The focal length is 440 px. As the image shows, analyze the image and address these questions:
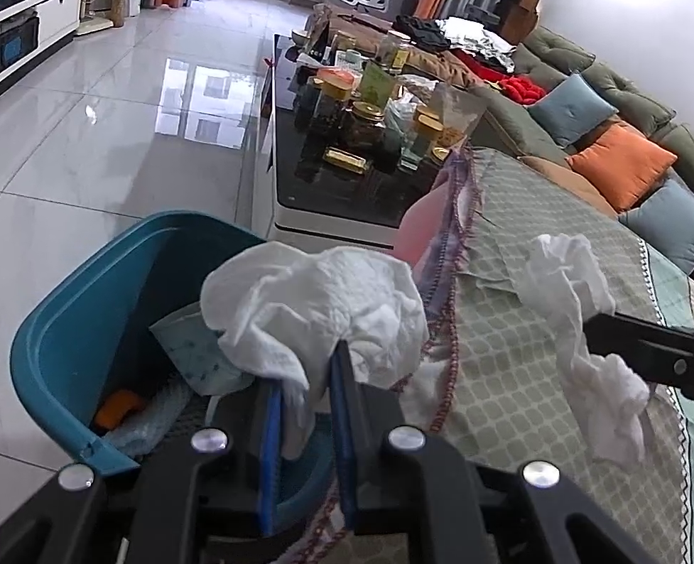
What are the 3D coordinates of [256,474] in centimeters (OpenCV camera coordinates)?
(-1.7, 3.7, 7.7)

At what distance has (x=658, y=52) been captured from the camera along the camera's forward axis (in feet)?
6.01

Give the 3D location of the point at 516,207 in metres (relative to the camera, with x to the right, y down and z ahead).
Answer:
(0.152, -0.064, 0.364)

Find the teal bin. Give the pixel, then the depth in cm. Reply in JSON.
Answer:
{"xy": [82, 334], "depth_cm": 24.7}

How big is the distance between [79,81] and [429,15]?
2768 mm

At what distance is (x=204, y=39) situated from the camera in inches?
95.58

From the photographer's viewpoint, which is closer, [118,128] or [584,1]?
[118,128]

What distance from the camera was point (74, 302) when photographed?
8.94 inches

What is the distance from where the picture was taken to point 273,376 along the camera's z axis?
0.10m

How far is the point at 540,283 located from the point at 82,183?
1437 millimetres

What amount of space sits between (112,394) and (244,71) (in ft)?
7.57

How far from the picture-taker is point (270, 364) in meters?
0.10

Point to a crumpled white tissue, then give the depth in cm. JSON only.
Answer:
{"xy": [316, 313], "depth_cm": 11.6}

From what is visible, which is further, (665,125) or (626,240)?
(665,125)

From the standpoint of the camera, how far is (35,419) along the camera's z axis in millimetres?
158

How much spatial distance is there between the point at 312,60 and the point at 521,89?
5.008ft

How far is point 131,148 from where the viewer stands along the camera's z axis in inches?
55.58

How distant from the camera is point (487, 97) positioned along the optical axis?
6.756ft
